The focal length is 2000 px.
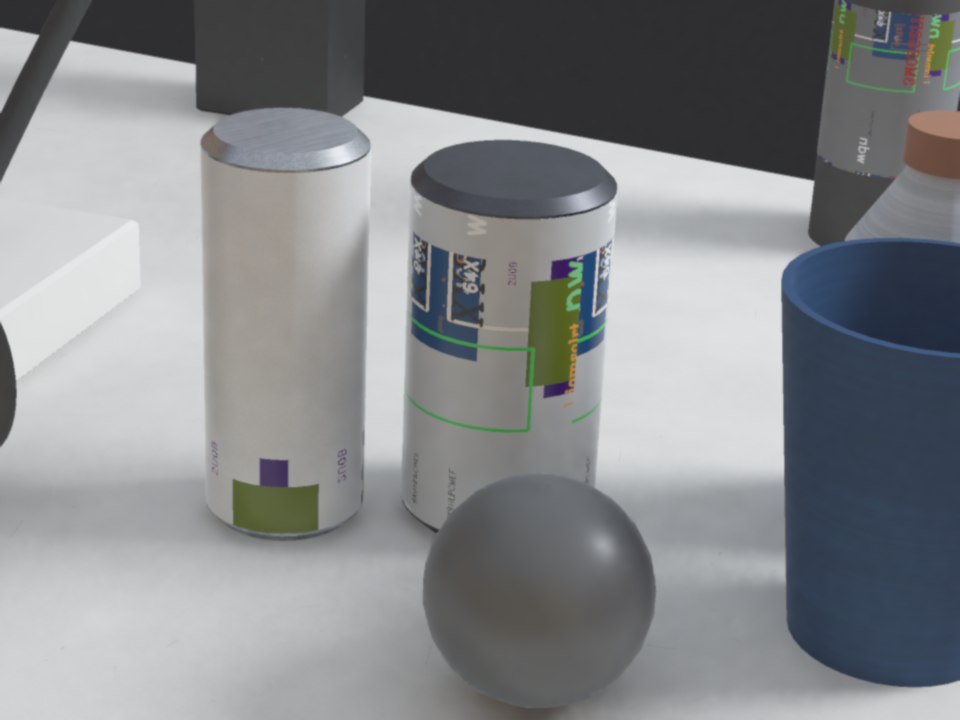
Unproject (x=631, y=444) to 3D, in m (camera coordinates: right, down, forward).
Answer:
(0.056, 0.031, 0.733)

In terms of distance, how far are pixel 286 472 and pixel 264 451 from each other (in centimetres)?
1.0

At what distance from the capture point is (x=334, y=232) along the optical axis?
61.5 cm

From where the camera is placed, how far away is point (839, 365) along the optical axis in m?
0.553

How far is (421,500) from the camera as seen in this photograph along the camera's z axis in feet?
2.170

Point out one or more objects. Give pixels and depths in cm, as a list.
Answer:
- ball (539, 590): 53.8 cm

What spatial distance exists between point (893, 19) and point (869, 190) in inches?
3.10

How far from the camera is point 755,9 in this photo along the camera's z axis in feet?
4.385

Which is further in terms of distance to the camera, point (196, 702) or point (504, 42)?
point (504, 42)

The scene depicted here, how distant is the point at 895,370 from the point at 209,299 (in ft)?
0.717

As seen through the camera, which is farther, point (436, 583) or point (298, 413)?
point (298, 413)

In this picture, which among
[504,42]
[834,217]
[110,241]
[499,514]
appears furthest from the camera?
[504,42]

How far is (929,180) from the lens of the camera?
0.631 m

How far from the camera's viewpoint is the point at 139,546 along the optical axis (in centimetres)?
65.0

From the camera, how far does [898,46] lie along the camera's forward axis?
2.863 feet

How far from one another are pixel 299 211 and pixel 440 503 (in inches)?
4.42

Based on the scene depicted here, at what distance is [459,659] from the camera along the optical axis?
0.554 m

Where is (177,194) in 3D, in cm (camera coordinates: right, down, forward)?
(-14.4, -7.9, 95.5)
